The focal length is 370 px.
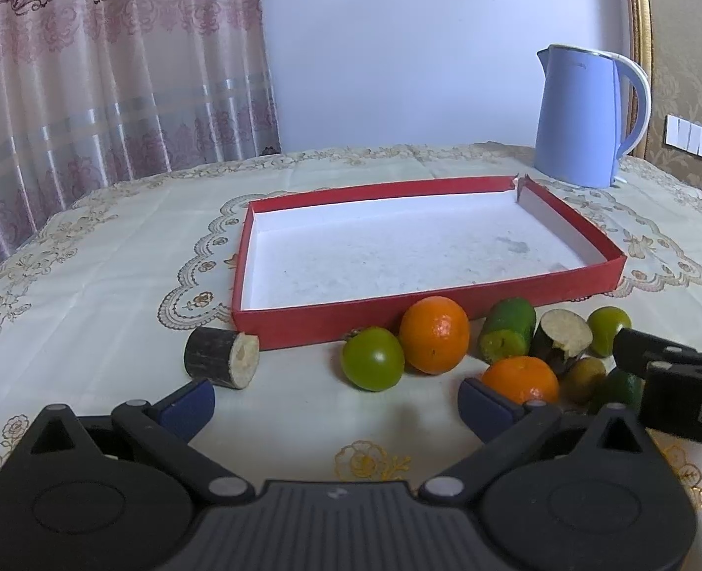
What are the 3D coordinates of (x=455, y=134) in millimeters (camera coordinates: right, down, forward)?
(343, -494, 1104)

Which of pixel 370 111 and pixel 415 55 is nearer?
pixel 415 55

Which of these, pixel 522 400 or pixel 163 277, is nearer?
pixel 522 400

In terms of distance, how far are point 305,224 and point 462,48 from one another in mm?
951

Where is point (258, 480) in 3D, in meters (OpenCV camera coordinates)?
(-0.044, 0.093, 0.155)

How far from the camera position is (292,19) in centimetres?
103.0

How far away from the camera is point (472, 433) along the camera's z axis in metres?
0.172

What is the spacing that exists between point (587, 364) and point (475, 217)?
23.5 centimetres

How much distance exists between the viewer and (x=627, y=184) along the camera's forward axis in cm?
51.2

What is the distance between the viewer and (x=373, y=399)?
19.6 cm

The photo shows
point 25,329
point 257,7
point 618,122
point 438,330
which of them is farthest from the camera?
point 257,7

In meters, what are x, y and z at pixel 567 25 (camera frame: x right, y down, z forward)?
(0.645, -0.764, 0.739)

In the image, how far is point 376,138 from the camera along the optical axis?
1.197 m

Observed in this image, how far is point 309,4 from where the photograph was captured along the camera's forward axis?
98.3 centimetres

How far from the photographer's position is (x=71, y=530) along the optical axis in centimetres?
3.6

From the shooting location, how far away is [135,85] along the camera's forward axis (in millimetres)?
755

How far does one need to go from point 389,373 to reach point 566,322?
0.111m

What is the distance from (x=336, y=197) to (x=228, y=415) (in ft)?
0.828

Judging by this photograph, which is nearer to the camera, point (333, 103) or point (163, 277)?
point (163, 277)

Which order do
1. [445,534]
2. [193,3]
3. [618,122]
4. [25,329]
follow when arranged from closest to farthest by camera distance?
[445,534] < [25,329] < [618,122] < [193,3]

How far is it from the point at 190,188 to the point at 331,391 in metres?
0.465

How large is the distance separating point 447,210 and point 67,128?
2.845 ft

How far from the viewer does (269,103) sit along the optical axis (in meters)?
1.243
